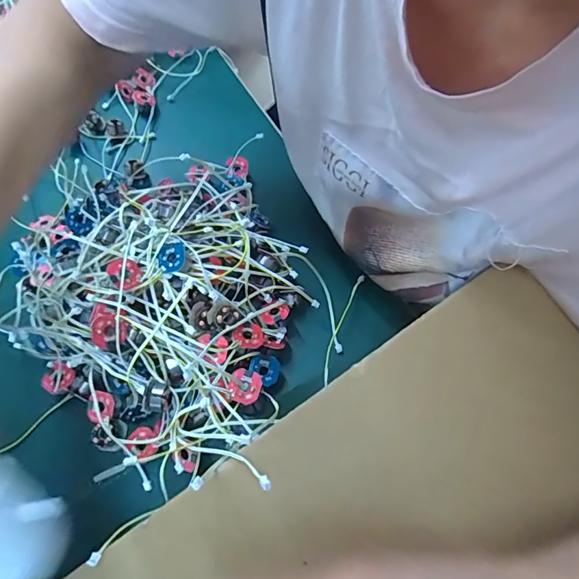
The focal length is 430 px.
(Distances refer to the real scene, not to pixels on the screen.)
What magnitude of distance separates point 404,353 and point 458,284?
51mm

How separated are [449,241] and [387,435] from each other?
0.349 ft

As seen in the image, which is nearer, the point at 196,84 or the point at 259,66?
the point at 196,84

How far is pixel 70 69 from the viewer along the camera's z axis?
10.42 inches

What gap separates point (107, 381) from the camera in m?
0.279

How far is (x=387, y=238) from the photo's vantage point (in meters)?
0.259

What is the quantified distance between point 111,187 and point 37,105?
4.63 inches

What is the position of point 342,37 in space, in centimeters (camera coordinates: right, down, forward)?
(2.4, -11.6, 19.9)

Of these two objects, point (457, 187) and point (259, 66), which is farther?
point (259, 66)

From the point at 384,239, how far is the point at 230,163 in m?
0.167

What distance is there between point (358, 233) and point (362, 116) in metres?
0.074

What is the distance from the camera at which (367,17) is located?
181 mm

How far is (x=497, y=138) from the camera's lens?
0.560 feet

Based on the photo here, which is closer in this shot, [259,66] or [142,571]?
[142,571]

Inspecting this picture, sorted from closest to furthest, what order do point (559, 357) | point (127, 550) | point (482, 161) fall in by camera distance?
point (482, 161) → point (127, 550) → point (559, 357)

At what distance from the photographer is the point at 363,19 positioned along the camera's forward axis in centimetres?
18.4

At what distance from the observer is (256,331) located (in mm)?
277

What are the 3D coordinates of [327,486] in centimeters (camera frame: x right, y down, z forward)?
(1.8, 9.4, 20.7)

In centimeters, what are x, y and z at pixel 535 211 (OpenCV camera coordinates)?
(10.5, -3.3, 18.4)

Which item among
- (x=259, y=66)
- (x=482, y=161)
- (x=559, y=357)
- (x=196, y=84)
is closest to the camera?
(x=482, y=161)

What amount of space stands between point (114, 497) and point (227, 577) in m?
0.099

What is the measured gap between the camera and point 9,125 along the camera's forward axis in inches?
8.80

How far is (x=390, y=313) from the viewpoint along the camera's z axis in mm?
298
